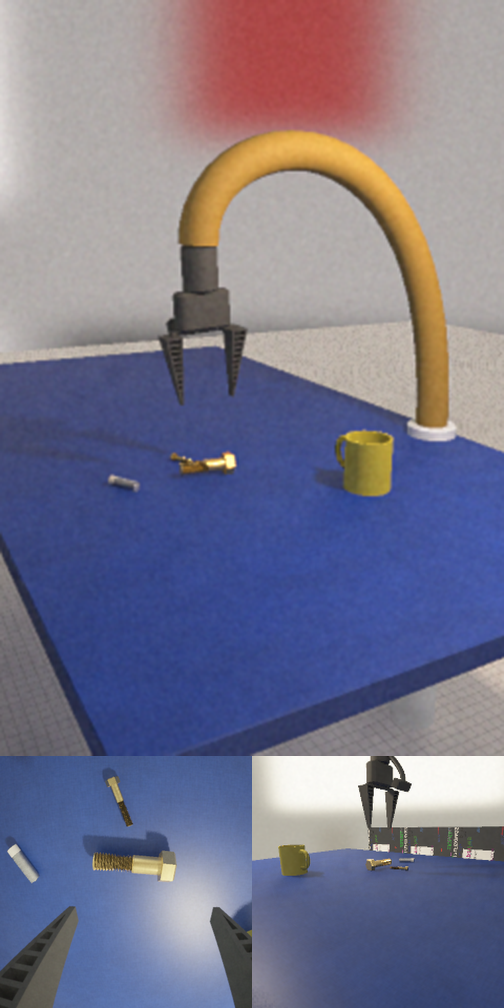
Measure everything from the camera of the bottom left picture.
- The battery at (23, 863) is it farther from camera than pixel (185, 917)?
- Nope.
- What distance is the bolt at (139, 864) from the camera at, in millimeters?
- Roughly 203 mm.
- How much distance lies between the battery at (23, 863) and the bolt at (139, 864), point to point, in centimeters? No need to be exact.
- Roughly 14 cm.
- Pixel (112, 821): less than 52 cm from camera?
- Yep.
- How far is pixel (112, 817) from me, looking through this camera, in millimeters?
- Roughly 206 mm.
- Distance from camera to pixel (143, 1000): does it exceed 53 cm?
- Nope.
